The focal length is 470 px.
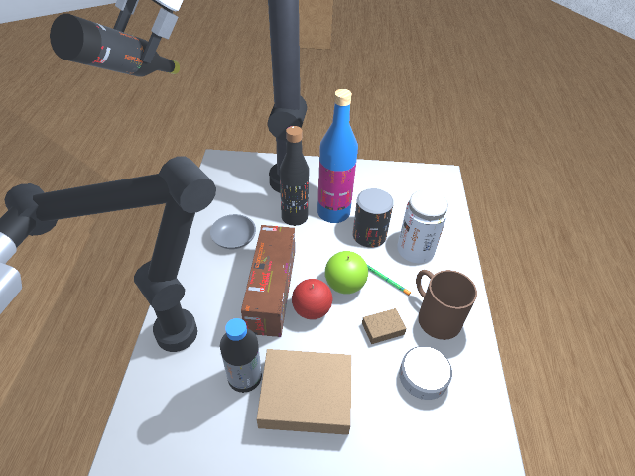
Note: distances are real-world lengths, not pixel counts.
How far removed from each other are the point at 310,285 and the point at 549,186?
166.1cm

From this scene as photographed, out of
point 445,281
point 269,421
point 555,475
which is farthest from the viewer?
point 555,475

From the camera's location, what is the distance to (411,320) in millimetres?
894

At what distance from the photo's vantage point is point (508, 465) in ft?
2.38

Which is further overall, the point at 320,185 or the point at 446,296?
the point at 320,185

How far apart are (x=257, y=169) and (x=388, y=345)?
55.9cm

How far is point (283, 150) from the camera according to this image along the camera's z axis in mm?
1041

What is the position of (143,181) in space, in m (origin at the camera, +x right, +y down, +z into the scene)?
(-0.240, -0.077, 0.654)

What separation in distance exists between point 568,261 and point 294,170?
53.45 inches

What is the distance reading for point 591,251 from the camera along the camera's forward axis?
1.86 metres

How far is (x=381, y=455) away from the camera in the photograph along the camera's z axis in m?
0.73

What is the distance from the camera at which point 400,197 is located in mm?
1122

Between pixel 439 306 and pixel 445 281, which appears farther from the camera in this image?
pixel 445 281

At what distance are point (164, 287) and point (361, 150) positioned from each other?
1.67 metres

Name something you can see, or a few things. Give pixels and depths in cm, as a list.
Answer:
- box (269, 281): 84.9 cm
- mug (449, 294): 89.2 cm
- bottle (294, 180): 95.2 cm

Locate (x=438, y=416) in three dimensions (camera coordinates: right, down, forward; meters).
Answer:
(0.196, 0.292, 0.772)

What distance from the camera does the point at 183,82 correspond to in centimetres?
259.8

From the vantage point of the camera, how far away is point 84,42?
80.6 cm
